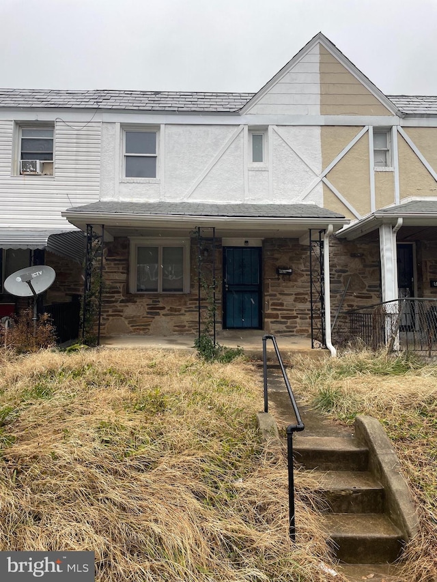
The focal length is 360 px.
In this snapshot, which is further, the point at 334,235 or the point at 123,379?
the point at 334,235

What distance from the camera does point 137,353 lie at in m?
6.42

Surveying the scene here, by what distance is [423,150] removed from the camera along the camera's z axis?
9.51 m

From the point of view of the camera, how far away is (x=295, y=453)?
345 cm

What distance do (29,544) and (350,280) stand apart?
28.0 ft

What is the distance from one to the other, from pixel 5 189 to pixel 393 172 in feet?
33.1

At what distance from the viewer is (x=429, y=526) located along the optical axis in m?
2.79

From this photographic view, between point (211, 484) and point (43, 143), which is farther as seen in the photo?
point (43, 143)

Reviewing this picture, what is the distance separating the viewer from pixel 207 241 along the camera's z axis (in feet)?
30.4

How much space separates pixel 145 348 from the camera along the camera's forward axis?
7.27m

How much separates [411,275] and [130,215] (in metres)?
7.46

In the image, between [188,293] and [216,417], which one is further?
[188,293]

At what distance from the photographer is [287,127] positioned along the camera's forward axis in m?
9.48

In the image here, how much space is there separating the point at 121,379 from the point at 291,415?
2.26 metres

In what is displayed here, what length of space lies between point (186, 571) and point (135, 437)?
4.18 feet

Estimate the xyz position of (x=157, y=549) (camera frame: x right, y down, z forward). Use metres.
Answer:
(-0.42, 1.78, 2.47)

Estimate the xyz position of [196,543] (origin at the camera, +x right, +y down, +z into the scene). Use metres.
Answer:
(-0.16, 1.78, 2.52)

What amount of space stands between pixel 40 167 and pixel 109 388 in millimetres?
7368

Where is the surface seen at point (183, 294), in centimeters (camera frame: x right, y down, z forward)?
(-90, 9, 919)

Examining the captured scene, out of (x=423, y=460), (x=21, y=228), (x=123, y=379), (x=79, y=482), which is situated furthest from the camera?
(x=21, y=228)

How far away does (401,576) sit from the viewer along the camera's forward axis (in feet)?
8.42

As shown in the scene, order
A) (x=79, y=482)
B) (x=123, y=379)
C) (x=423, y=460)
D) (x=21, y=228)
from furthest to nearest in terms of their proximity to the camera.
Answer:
(x=21, y=228) > (x=123, y=379) > (x=423, y=460) > (x=79, y=482)

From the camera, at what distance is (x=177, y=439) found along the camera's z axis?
11.1ft
